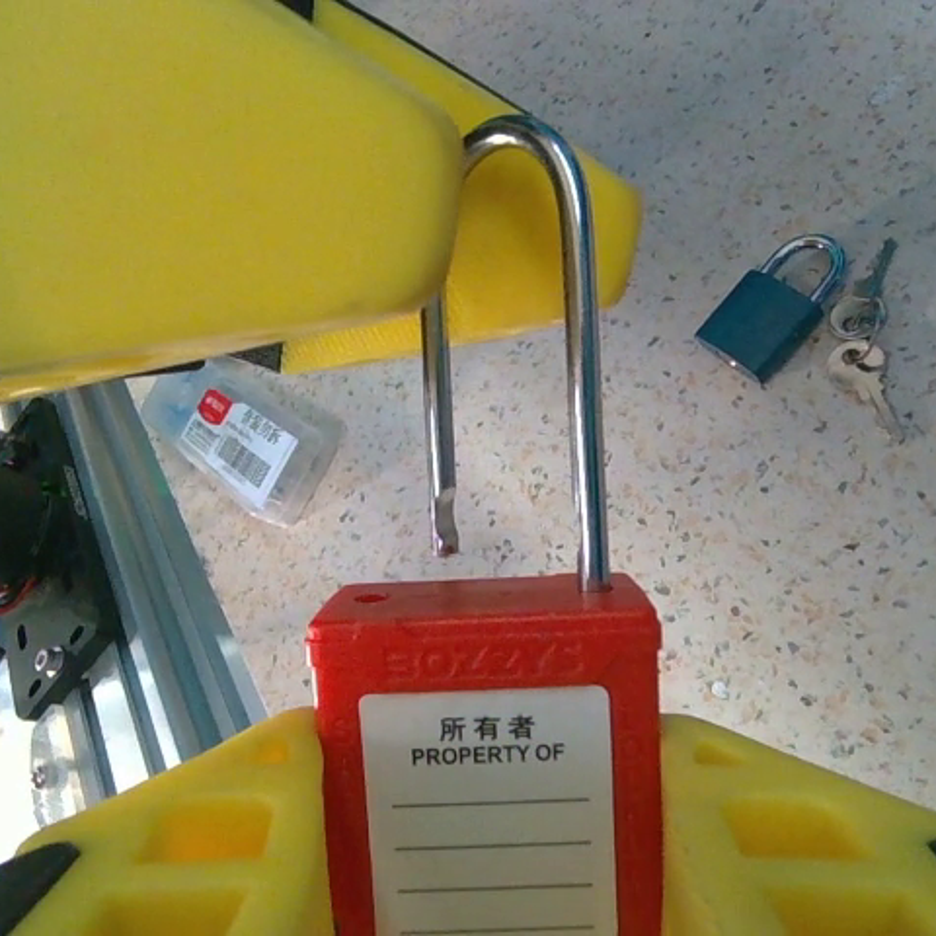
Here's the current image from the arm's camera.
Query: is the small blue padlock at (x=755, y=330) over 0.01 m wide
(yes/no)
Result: Yes.
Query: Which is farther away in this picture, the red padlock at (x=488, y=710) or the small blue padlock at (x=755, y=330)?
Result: The small blue padlock.
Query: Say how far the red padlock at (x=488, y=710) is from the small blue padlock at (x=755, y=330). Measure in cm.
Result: 15.7 cm.
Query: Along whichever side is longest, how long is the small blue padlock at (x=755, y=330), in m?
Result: 0.044 m.
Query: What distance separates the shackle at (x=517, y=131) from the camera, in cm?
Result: 8.9 cm.
